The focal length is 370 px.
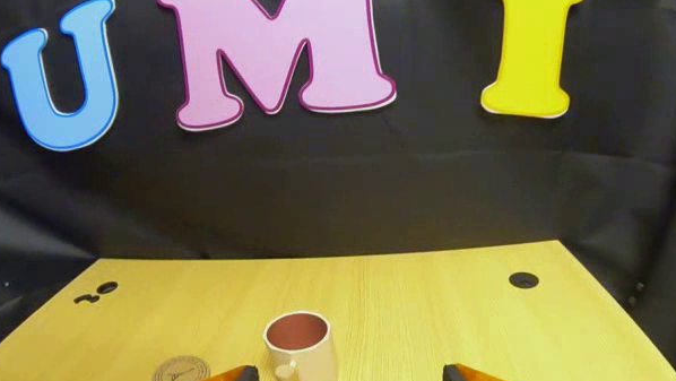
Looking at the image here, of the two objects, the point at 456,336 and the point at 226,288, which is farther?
the point at 226,288

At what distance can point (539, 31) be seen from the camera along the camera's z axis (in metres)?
0.484

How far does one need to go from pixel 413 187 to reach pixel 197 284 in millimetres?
474

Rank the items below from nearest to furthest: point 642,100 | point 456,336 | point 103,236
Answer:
point 456,336
point 642,100
point 103,236

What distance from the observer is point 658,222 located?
2.002ft

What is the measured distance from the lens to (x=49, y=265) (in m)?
0.719

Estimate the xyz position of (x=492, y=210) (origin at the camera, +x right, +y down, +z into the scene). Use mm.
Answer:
(296, 42, 651)

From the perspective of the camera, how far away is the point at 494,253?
0.661 m

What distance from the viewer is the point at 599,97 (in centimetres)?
52.5

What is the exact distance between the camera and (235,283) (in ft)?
2.188

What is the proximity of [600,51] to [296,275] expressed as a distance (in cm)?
75.5

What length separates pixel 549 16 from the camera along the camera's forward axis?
0.469 m

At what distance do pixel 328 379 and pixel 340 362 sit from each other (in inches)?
2.73

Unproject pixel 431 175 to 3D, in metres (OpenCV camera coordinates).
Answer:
(0.164, -0.030, 0.625)

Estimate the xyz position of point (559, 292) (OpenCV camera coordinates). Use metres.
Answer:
(0.364, 0.186, 0.496)

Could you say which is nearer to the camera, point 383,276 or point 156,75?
point 156,75

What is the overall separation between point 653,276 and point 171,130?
106.8cm

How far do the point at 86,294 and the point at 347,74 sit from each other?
2.456ft

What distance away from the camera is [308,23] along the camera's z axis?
0.501 m

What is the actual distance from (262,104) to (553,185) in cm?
55.9

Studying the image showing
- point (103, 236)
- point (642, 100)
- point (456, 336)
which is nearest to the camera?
point (456, 336)

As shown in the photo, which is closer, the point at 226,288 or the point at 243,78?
the point at 243,78

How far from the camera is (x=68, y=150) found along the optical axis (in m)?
0.602
